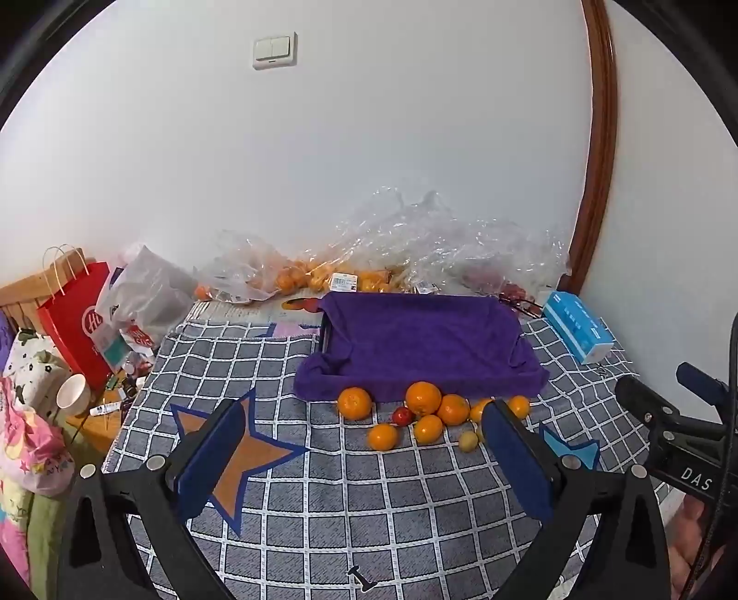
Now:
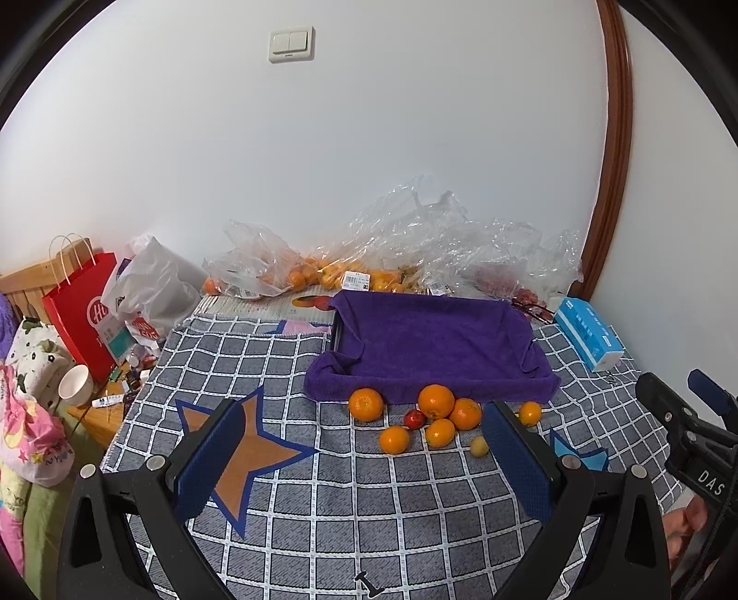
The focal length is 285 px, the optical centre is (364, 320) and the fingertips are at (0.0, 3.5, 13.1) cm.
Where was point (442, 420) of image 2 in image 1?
[429, 416]
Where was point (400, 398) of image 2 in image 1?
[388, 396]
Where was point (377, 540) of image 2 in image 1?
[368, 535]
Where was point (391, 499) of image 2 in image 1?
[381, 494]
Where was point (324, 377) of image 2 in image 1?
[313, 378]
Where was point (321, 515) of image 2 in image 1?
[313, 511]
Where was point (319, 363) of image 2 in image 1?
[308, 364]
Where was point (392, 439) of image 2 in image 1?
[380, 436]
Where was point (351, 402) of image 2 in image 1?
[340, 401]
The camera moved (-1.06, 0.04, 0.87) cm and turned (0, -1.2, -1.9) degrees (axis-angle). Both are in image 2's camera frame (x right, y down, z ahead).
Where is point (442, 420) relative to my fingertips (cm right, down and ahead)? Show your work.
Same point in image 1: (429, 416)
Lens distortion: too large to triangulate
Estimated depth ≈ 30.6 cm
Right of the camera ≈ 9.0 cm
Down from the camera ≈ 11.5 cm
Offset = (right, down, depth) - fingertips = (9.0, 11.5, 30.6) - (0.0, 3.5, 13.1) = (9.0, 8.0, 17.5) cm
Between the fingers? no
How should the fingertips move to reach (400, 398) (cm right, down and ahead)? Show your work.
Same point in image 1: (388, 396)
Lens distortion: small
Without the rotation = (388, 396) rotated by (0, 1.2, 1.9) degrees = (391, 397)
Parallax in x = 391 - 400 = -9 px, too small to triangulate
Estimated depth ≈ 34.5 cm
Right of the camera ≈ 4.4 cm
Down from the camera ≈ 9.7 cm
Offset = (right, down, depth) - fingertips = (4.4, 9.7, 34.5) - (0.0, 3.5, 13.1) = (4.4, 6.2, 21.4) cm
Between the fingers? no
